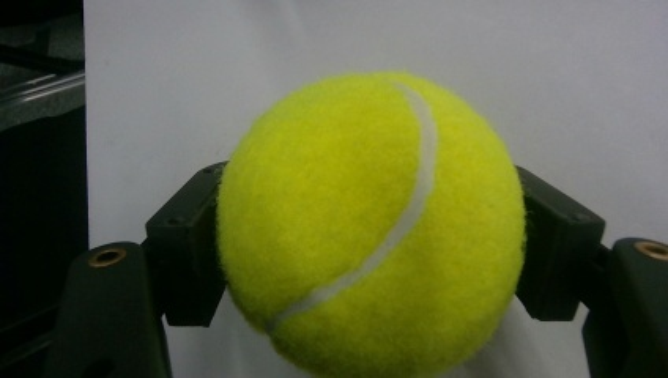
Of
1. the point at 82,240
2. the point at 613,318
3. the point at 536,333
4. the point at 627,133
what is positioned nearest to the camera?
the point at 613,318

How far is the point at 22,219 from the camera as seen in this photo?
240 millimetres

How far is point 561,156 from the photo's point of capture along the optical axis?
121 millimetres

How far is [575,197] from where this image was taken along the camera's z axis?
114mm

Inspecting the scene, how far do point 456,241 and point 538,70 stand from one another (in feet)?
0.378

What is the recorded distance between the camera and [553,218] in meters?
0.073

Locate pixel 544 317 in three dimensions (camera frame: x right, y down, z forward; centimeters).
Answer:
(4.8, 2.9, 7.7)

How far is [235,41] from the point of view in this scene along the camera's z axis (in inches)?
6.30

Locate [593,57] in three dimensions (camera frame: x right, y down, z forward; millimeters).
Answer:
(105, -53, 138)

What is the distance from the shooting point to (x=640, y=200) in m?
0.112

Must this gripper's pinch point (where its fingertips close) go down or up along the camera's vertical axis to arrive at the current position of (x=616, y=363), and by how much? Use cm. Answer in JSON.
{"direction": "down", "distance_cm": 2.5}

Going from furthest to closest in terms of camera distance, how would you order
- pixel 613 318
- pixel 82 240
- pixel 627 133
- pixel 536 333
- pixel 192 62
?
pixel 82 240 > pixel 192 62 > pixel 627 133 > pixel 536 333 > pixel 613 318

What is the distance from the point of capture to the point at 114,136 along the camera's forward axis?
145mm

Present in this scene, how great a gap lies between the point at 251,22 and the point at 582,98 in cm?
14.6

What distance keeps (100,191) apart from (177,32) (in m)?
0.086

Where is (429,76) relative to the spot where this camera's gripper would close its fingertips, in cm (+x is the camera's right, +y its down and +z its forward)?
(3.1, -5.3, 2.8)

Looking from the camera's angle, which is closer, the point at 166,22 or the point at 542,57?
the point at 542,57

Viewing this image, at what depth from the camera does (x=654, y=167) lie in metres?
0.116

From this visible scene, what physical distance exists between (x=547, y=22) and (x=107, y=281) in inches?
7.16

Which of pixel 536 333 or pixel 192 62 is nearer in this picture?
pixel 536 333

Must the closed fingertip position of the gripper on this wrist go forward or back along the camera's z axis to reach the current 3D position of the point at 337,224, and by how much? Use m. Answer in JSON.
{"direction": "back", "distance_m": 0.054}

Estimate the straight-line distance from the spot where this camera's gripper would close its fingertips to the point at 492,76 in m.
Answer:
0.080

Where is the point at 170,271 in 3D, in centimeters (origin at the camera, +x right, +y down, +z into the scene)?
(-3.5, 1.8, 7.4)

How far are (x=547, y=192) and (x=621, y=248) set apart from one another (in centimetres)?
2.0

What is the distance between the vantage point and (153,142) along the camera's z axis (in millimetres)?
141

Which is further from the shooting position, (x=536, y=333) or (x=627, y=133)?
(x=627, y=133)
